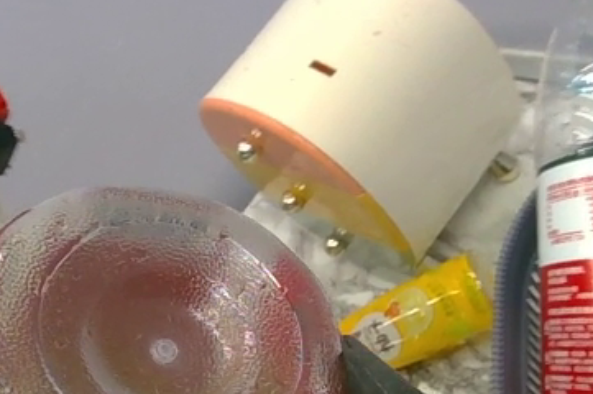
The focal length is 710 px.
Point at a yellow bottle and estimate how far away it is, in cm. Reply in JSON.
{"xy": [429, 314], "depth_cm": 58.8}
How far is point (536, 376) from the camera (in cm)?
26.2
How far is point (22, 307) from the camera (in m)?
0.115
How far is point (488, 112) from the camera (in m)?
0.584
